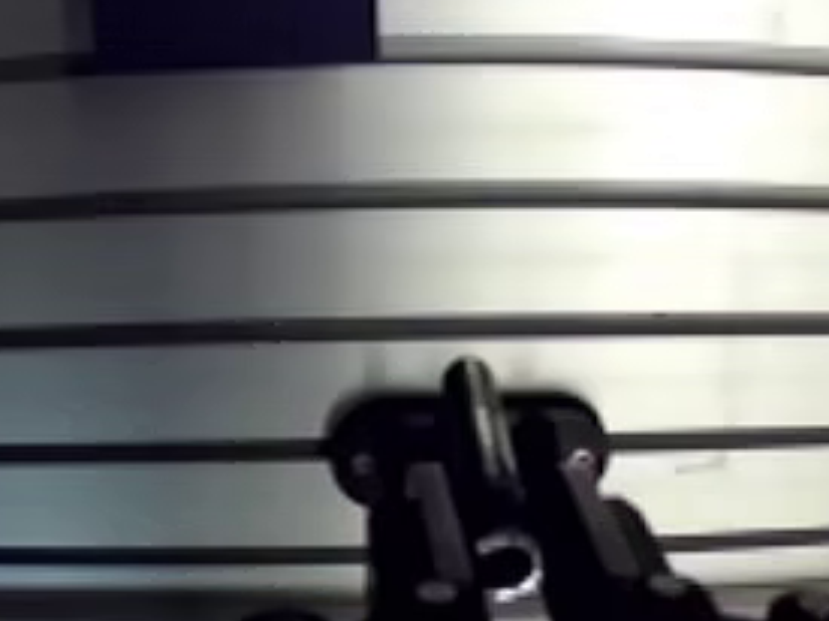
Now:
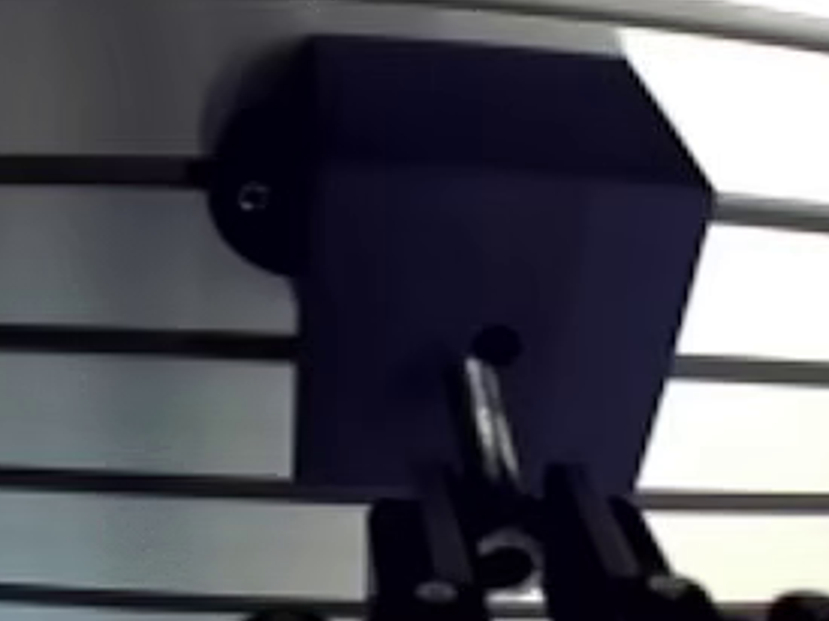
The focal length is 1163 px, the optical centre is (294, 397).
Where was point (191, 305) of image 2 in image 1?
[61, 30]
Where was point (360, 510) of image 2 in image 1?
[225, 221]
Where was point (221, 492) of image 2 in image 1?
[106, 213]
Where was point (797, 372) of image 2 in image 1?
[592, 55]
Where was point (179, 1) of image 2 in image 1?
out of view
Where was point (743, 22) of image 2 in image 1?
out of view
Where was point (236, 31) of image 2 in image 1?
out of view
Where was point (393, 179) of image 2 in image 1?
out of view
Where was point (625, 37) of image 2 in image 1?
out of view
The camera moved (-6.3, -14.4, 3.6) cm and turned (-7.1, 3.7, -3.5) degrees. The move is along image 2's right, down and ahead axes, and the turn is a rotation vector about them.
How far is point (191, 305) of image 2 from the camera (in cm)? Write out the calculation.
Same point in image 1: (61, 30)
Lens distortion: too large to triangulate
Estimated depth ~ 29.8 cm
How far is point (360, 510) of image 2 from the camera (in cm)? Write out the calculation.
Same point in image 1: (225, 221)
Lens distortion: small
With the camera's turn undone = (225, 221) rotated by (7.1, -3.7, 3.5) degrees = (162, 62)
Disparity in y = 62 - 510 = -448 px
Pixels from centre = 62 - 397 = -335 px
Depth = (focal length * move down - pixels from centre * move ahead) / disparity = (1163 * (-14.4) - (-335) * 3.6) / (-448) = (-16747.2 - (-1206)) / (-448) = -15541.2 / (-448) = 34.7 cm
